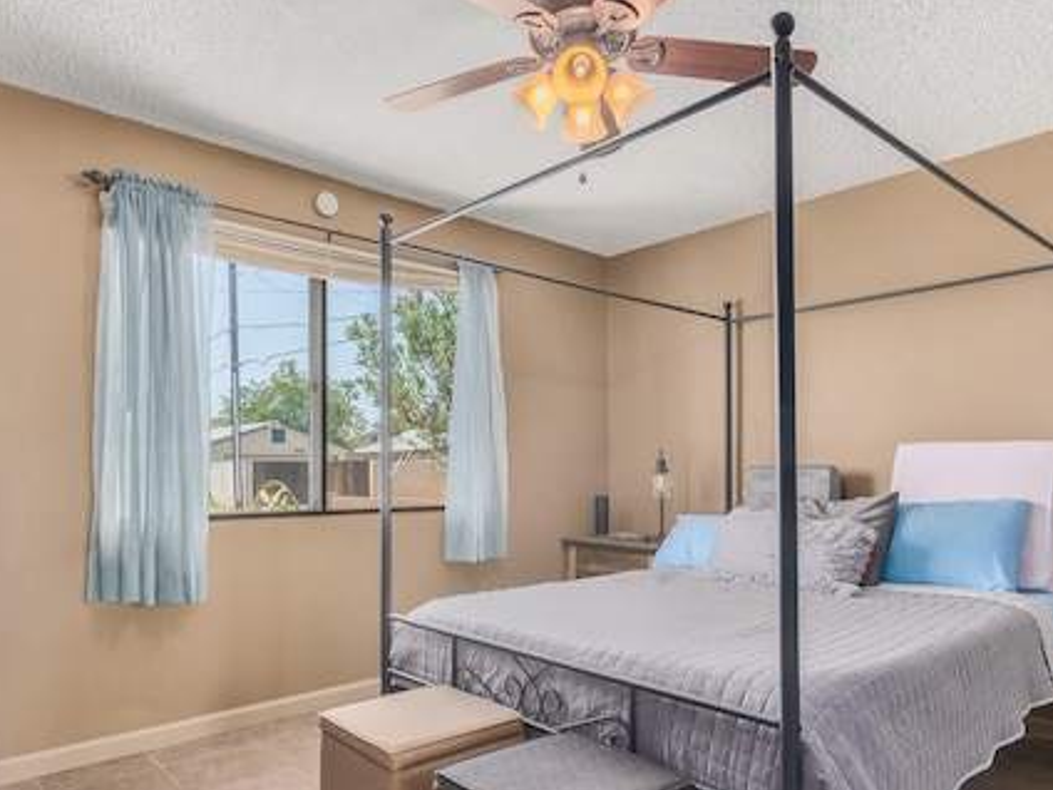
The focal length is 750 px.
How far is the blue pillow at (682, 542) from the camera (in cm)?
360.7
